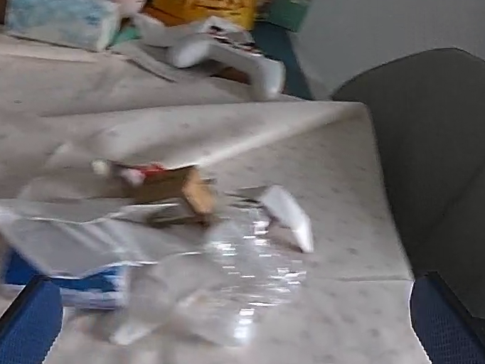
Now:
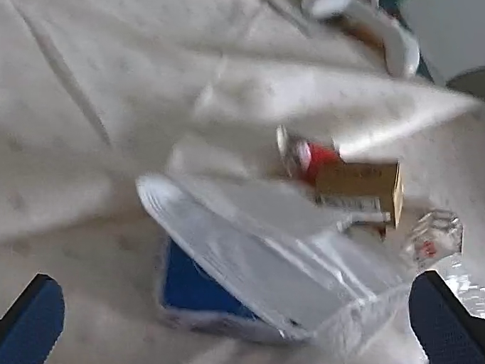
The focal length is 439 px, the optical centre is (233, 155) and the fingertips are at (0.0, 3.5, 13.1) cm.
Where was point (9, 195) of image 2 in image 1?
out of view
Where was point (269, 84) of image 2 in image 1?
[112, 129]
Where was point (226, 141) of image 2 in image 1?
[69, 177]
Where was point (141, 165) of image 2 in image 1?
[0, 199]
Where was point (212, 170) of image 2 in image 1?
[53, 198]
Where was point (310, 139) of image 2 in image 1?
[145, 165]
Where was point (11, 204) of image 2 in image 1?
out of view
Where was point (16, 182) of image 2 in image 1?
out of view
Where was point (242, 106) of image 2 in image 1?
[91, 150]
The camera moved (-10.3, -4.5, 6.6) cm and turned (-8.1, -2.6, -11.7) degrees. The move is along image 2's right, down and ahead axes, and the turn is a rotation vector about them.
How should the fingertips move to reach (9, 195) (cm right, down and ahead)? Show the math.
Same point in image 1: out of view, so can't triangulate
Depth ≈ 16.1 cm
Right of the camera ≈ -9.1 cm
Down from the camera ≈ 1.7 cm
From the fingertips = (right, down, depth) − fingertips = (-9.1, 1.7, 16.1) − (0.0, 3.5, 13.1) = (-9.1, -1.8, 3.0) cm
Would the fingertips close on that exact spot? no
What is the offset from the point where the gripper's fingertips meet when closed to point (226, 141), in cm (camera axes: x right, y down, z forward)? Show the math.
Same point in image 1: (69, 177)
Lens distortion: too large to triangulate
Depth ≈ 25.5 cm
Right of the camera = (x − centre x) × depth ÷ focal length = (226 − 233) × 25.5 ÷ 439 = -0.4 cm
Down from the camera = (y − centre y) × depth ÷ focal length = (141 − 155) × 25.5 ÷ 439 = -0.8 cm
From the fingertips = (right, down, depth) − fingertips = (-0.4, -0.8, 25.5) − (0.0, 3.5, 13.1) = (-0.4, -4.3, 12.4) cm
Would the fingertips close on that exact spot? no
